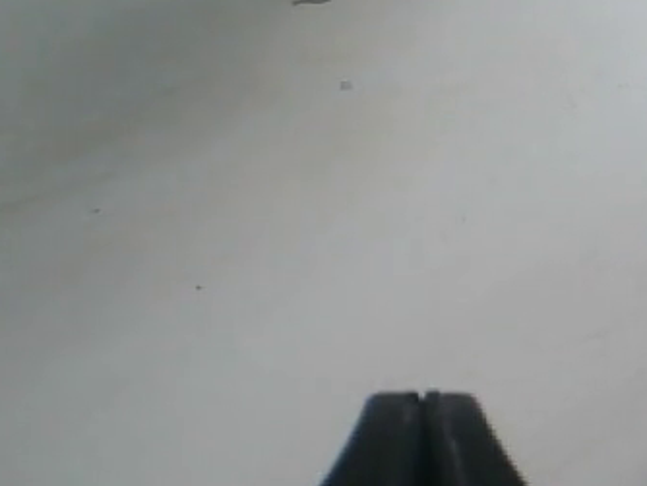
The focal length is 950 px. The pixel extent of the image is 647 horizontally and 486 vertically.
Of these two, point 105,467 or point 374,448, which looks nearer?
point 374,448

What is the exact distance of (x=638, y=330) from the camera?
0.346 metres

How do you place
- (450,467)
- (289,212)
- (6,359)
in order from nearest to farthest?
1. (450,467)
2. (6,359)
3. (289,212)

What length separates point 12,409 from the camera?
29.4cm

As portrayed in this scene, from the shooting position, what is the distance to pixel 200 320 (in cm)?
31.0

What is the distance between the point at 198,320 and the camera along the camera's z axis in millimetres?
309

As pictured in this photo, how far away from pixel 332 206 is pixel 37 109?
0.318ft

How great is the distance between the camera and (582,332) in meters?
0.340

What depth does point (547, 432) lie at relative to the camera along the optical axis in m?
0.332

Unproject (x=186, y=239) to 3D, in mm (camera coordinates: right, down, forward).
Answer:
(-43, -1, 312)

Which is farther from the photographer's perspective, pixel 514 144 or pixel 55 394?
pixel 514 144

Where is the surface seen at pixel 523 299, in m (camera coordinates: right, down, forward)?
(0.072, 0.020, 0.336)

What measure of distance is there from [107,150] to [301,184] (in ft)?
0.205

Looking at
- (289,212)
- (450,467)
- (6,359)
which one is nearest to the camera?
(450,467)

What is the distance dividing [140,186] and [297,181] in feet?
0.166

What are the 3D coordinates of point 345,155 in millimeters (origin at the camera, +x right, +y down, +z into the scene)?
(8, -30, 328)

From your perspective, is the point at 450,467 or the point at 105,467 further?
the point at 105,467

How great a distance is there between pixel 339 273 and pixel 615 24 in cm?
14.9

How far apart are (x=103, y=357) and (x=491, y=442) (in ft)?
0.713

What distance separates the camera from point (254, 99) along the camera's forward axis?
12.71 inches

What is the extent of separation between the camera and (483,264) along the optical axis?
335 millimetres

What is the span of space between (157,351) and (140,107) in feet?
0.256

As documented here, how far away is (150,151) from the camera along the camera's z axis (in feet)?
1.026
